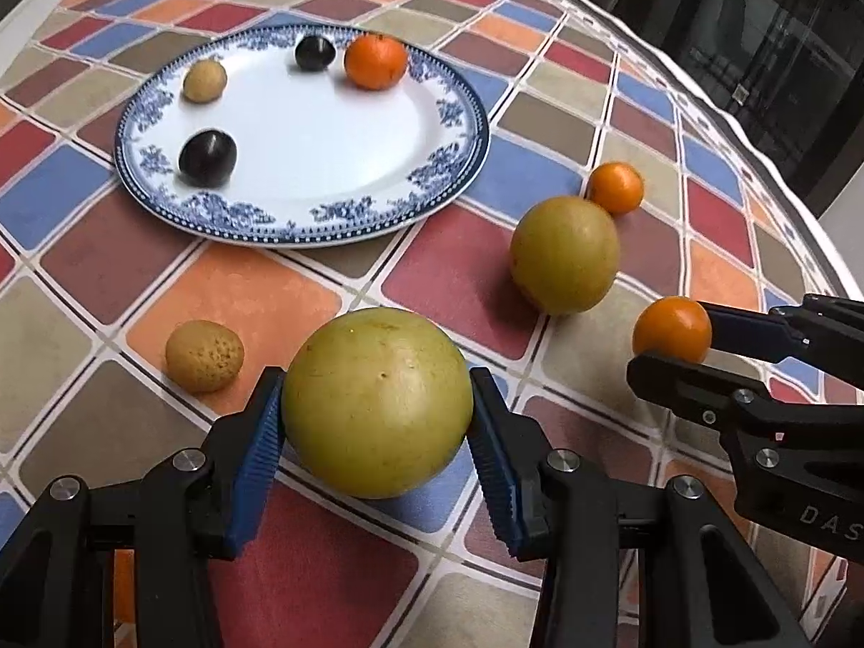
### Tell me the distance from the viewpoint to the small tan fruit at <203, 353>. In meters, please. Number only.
0.137

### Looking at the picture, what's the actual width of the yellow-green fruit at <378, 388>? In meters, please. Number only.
0.044

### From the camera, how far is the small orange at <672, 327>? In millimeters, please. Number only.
131

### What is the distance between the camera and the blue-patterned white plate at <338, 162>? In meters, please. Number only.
0.225

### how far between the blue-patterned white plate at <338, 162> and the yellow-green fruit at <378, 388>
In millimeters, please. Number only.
159

